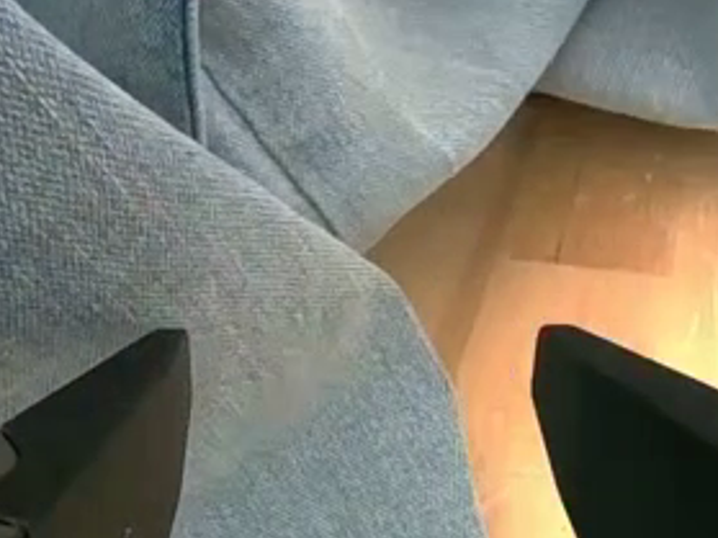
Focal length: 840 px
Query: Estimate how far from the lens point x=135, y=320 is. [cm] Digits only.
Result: 11.6
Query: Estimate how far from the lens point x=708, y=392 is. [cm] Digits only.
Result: 9.0
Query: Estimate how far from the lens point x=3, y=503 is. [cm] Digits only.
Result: 6.2
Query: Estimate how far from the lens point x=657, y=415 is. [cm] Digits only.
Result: 8.2
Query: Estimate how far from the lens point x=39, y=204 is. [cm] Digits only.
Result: 9.9
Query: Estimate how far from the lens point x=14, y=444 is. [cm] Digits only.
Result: 7.2
